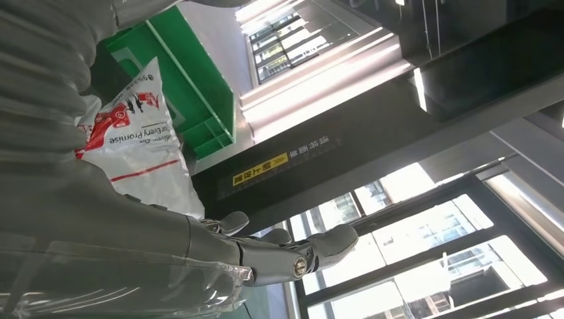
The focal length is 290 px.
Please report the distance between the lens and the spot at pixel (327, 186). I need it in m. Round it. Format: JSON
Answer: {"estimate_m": 0.37}
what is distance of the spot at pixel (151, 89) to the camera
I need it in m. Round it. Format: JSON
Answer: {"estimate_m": 0.34}
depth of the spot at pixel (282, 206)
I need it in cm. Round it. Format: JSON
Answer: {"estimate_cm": 38}
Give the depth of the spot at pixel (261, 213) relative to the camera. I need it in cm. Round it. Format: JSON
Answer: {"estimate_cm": 38}
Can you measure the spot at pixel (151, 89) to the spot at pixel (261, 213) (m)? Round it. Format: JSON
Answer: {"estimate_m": 0.20}
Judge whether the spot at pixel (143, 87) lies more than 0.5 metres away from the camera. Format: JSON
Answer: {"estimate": false}
